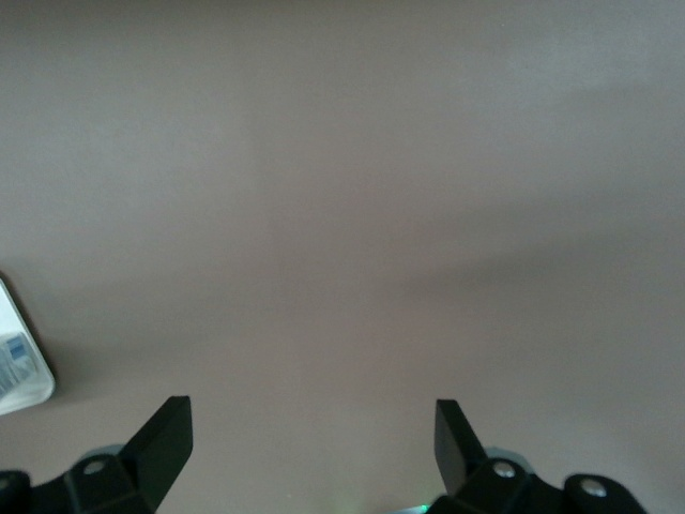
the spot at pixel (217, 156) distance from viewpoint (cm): 56
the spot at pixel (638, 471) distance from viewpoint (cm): 71
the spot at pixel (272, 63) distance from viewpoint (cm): 54
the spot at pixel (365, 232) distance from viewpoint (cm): 59
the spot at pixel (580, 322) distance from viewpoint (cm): 64
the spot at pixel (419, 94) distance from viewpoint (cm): 55
